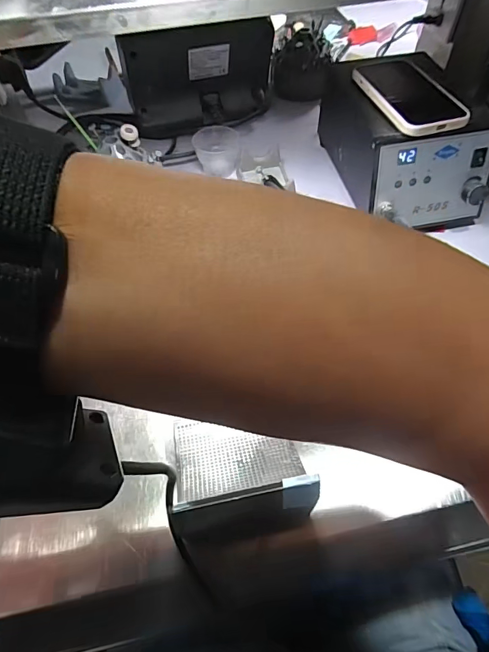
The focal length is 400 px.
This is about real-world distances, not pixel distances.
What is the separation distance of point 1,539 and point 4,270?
0.33 metres

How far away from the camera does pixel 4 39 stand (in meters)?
0.32

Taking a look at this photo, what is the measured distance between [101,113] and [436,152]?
516mm

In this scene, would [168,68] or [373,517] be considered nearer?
[373,517]

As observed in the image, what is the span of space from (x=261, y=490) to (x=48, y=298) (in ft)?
0.70

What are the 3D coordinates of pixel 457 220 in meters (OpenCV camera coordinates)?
(0.265, -0.131, 0.499)

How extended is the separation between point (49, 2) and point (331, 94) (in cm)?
36.7

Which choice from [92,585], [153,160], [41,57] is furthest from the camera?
[41,57]

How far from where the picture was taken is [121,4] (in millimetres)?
318

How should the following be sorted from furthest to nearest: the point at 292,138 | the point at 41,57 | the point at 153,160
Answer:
the point at 41,57 → the point at 292,138 → the point at 153,160

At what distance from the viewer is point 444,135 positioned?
42.8 centimetres

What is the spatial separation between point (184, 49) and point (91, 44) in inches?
15.15

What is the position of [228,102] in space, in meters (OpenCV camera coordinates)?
(-0.025, -0.357, 0.640)

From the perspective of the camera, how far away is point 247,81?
0.63 m

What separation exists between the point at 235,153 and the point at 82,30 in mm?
274

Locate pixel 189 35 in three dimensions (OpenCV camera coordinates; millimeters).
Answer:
(-75, -393, 544)

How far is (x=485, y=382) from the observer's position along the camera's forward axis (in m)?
0.10

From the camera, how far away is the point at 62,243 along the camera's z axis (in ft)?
0.28

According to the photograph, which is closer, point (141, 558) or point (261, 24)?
point (141, 558)

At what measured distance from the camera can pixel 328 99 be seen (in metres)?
0.56

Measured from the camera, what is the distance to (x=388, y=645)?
447 mm

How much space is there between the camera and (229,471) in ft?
1.04

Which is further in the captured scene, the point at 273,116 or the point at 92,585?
the point at 273,116
